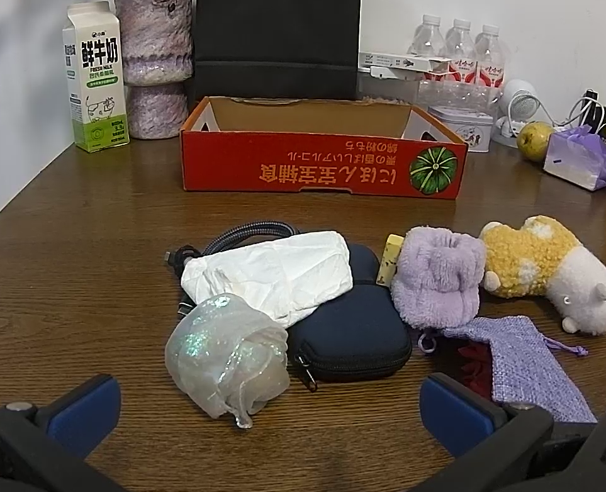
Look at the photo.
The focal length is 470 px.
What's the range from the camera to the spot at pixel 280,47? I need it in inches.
26.9 inches.
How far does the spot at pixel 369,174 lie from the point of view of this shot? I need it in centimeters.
53.0 centimeters.
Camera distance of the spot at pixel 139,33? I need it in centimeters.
63.3 centimeters.
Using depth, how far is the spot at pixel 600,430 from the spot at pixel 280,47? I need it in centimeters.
70.5 centimeters.
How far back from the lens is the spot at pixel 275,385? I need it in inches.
9.1 inches.
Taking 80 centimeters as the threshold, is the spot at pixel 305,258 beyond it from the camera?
Nope.
